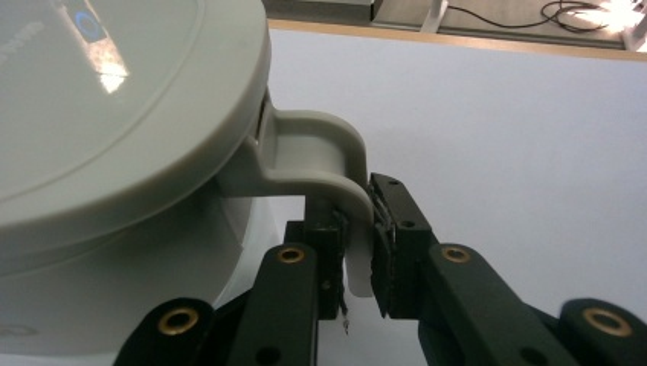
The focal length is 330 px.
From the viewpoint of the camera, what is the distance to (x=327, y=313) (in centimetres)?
7.9

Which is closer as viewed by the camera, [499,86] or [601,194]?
[601,194]

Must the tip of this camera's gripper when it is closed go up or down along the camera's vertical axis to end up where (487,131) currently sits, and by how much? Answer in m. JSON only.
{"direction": "up", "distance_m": 0.040}

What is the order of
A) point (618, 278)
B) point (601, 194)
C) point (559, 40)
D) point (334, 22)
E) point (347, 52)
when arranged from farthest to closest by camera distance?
point (334, 22) → point (559, 40) → point (347, 52) → point (601, 194) → point (618, 278)

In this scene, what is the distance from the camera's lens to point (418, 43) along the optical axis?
0.863ft

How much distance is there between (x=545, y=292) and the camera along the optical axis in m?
0.144

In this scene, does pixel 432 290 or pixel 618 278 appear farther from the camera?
pixel 618 278

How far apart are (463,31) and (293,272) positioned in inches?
63.12

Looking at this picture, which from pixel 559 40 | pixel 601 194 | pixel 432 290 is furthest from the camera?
pixel 559 40

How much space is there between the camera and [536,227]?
0.161m

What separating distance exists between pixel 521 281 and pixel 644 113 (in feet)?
0.477

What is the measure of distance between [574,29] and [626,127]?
1512 millimetres

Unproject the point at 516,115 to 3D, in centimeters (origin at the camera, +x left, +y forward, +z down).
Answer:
(-12.2, 20.7, -4.3)

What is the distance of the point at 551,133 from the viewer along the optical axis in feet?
0.643

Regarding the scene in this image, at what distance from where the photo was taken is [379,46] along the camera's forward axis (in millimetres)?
265

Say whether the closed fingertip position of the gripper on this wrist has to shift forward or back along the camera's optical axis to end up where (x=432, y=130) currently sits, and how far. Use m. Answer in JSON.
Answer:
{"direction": "forward", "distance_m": 0.094}

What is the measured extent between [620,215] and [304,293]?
0.592 feet

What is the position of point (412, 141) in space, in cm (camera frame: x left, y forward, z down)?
(-5.5, 20.2, -2.6)

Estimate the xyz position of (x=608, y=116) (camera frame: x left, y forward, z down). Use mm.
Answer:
(-174, 200, -41)

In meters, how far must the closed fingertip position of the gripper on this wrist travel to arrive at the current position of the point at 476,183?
0.102

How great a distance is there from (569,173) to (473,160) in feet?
0.163

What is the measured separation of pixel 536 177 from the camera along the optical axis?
179 mm

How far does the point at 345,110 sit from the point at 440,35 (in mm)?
132

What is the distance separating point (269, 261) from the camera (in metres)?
0.070

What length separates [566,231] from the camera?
0.159m

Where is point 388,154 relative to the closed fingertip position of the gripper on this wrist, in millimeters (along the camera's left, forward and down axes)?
(-30, 85, -26)

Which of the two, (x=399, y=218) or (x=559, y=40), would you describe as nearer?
(x=399, y=218)
